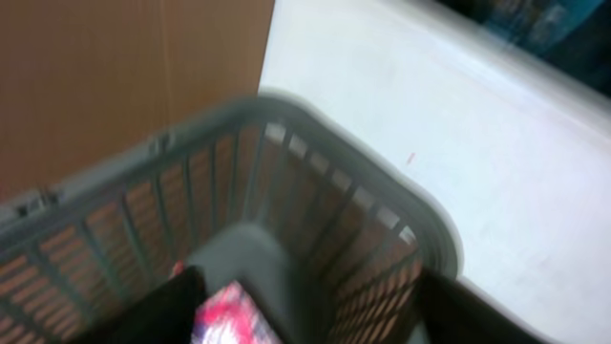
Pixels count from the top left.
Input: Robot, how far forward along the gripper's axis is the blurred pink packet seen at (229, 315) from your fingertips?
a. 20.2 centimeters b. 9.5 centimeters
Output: a. 20.2 centimeters
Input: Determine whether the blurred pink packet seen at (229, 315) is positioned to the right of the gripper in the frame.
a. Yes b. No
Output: b. No
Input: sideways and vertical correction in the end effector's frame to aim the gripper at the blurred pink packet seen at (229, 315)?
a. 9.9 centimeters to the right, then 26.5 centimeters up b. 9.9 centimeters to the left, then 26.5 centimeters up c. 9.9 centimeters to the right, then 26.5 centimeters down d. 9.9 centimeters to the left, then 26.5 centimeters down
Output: d. 9.9 centimeters to the left, then 26.5 centimeters down
